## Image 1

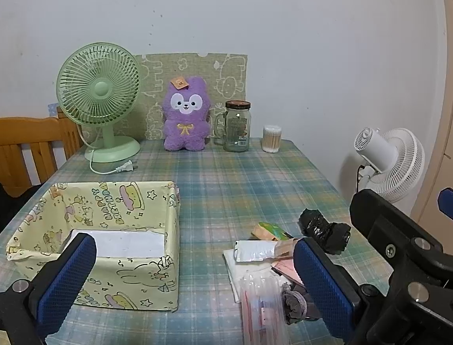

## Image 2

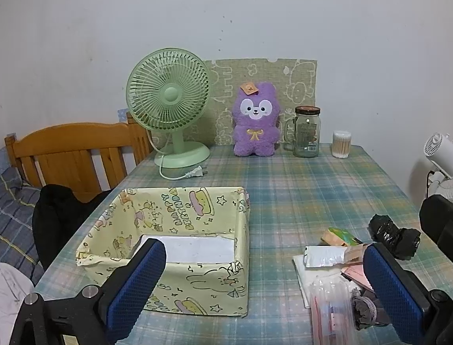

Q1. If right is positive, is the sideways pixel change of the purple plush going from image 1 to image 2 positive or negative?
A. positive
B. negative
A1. A.

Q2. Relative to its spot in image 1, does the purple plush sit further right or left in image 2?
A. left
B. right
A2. B.

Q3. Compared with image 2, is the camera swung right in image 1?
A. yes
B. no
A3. A.

